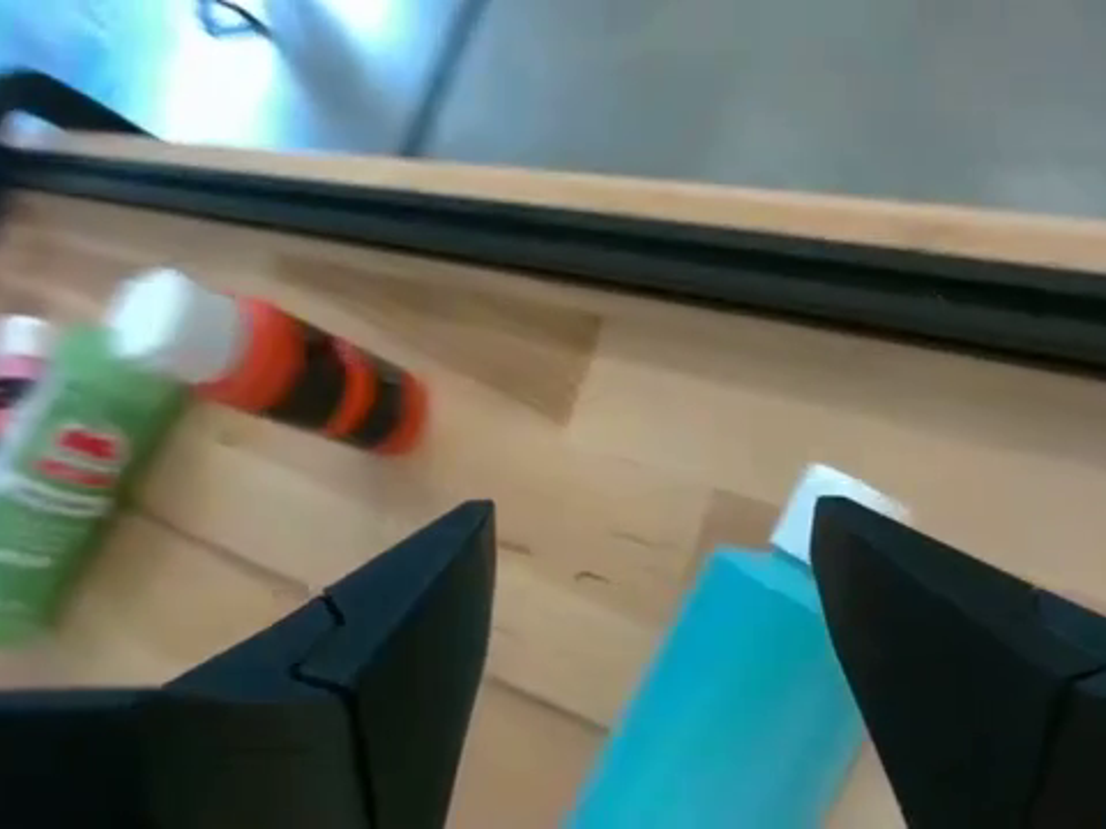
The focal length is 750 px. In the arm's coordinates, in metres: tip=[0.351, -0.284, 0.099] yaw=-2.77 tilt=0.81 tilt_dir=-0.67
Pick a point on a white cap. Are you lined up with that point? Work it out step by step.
White cap: at (176, 323)
Going straight down, the gripper lands at: (826, 589)
Gap right in the picture ≈ -0.136 m
Gap up in the picture ≈ 0.064 m
Picture right, in the arm's axes = (cos(yaw), sin(yaw)) = (cos(-2.77), sin(-2.77)) = (-0.932, -0.363)
Picture up, in the arm's axes = (-sin(yaw), cos(yaw)) = (0.363, -0.932)
Move = gap right × picture right + gap up × picture up = -0.136 × (-0.932, -0.363) + 0.064 × (0.363, -0.932) = (0.150, -0.010) m
Target = tip + move = (0.351, -0.284) + (0.150, -0.010) = (0.501, -0.294) m
Length of the move = √(0.150² + (-0.010)²) = 0.150 m
Lined up (within 0.02 m)? 0.150 ≥ 0.02, so no
